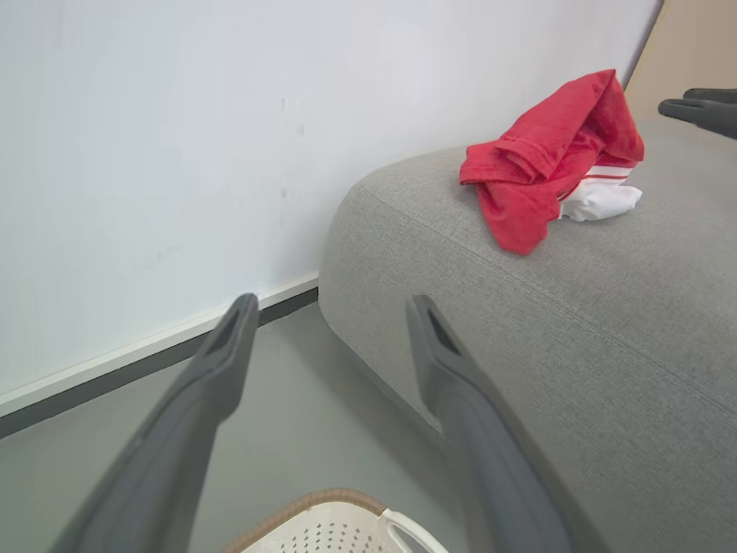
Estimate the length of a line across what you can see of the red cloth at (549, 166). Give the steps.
True size ≈ 16.6 cm
Opposite edges: (482, 211), (629, 114)
Size in the image = √((629 − 482)² + (211 − 114)²) = 176 px
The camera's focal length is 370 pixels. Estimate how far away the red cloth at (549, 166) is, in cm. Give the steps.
Distance from the camera = focal length × true size ÷ size in the image = 370 × 16.6 ÷ 176 = 34.9 cm
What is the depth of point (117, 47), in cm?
34.9
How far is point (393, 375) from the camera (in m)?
0.469
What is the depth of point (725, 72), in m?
0.918
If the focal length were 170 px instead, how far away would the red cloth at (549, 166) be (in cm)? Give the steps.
Distance from the camera = focal length × true size ÷ size in the image = 170 × 16.6 ÷ 176 = 16.0 cm
